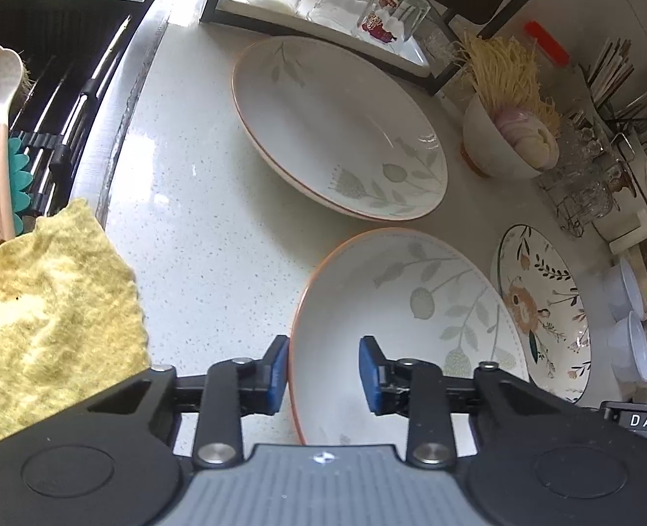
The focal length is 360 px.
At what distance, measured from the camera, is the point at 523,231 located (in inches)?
13.02

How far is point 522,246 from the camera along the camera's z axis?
341mm

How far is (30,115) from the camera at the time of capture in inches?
9.32

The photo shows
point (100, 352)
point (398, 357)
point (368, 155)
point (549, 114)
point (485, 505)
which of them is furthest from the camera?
point (549, 114)

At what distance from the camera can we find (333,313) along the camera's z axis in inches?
7.66

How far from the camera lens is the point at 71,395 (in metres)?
0.129

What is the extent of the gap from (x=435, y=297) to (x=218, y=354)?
152 millimetres

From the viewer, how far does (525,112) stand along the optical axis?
0.991 ft

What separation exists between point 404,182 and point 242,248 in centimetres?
14.8

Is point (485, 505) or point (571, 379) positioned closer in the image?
point (485, 505)

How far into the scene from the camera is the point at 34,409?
4.57 inches

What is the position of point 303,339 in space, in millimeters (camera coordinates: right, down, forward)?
(-9, 35, 169)

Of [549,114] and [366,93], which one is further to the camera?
[549,114]

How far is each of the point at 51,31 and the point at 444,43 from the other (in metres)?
0.459

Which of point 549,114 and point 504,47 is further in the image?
point 549,114

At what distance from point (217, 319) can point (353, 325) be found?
0.252 feet

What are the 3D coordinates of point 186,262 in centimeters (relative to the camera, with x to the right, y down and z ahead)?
(-7.3, 0.0, 18.8)

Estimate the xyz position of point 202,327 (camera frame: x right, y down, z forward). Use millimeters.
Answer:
(-62, 33, 178)

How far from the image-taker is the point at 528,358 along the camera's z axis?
287 millimetres

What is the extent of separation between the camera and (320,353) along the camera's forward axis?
0.182 metres

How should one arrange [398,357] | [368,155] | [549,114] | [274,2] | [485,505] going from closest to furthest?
[485,505] → [398,357] → [368,155] → [274,2] → [549,114]

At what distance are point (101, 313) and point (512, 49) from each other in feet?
1.415

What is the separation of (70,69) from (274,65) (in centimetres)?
22.6
